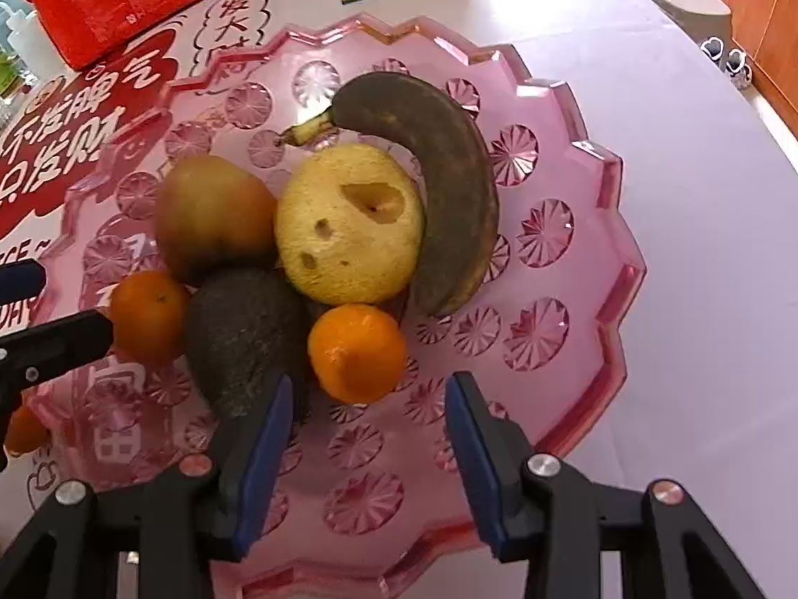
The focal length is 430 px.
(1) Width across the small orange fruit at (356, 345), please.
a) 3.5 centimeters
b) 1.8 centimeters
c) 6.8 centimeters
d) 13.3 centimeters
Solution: a
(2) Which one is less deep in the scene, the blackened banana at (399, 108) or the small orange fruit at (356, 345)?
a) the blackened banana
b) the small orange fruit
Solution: b
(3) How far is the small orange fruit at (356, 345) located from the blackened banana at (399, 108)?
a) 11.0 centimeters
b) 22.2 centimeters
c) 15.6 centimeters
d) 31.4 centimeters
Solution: a
